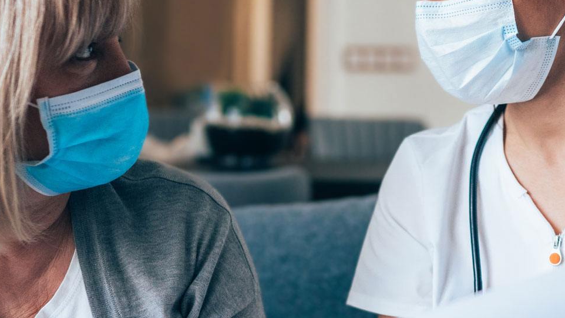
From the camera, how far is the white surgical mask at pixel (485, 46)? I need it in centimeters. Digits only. 109.6
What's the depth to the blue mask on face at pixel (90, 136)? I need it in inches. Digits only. 38.8
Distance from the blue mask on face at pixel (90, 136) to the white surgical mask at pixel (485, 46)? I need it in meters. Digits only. 0.399
